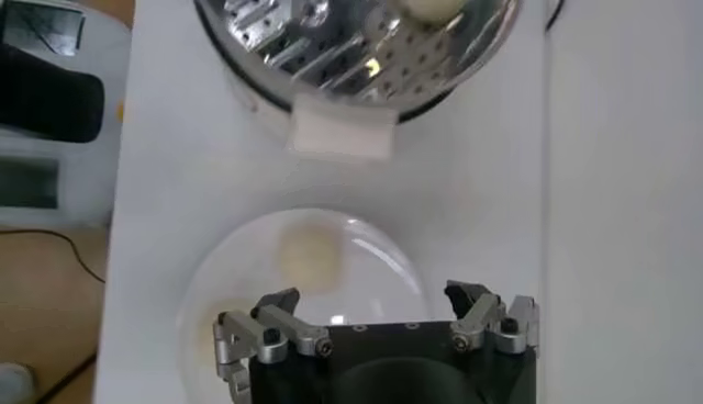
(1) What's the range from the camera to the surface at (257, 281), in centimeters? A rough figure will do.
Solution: 45 centimeters
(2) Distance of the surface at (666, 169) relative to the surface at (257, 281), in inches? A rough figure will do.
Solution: 21 inches
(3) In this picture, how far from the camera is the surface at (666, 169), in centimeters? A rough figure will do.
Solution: 44 centimeters
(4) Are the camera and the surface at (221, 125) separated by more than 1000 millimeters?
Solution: no
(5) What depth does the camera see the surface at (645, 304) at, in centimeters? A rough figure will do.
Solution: 42 centimeters
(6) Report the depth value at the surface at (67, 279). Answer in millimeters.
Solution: 1007 millimeters
